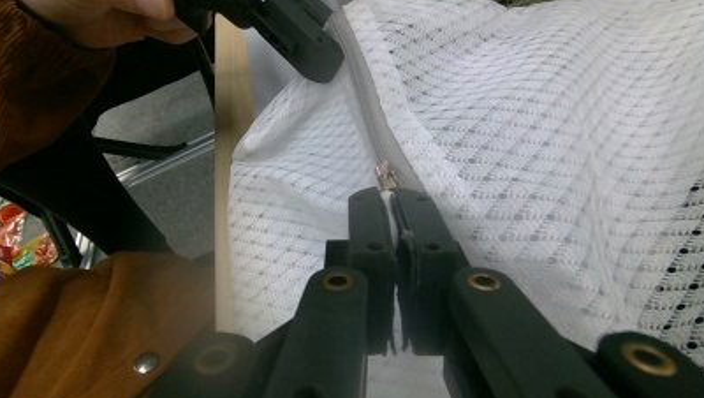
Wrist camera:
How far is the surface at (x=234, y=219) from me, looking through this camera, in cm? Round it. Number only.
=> 17
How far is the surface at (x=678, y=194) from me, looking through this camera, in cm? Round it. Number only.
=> 15
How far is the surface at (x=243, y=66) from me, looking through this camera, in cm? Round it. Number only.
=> 30
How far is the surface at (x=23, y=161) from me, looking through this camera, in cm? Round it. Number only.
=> 31
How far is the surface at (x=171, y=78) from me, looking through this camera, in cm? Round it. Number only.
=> 140
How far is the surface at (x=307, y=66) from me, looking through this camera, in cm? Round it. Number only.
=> 17
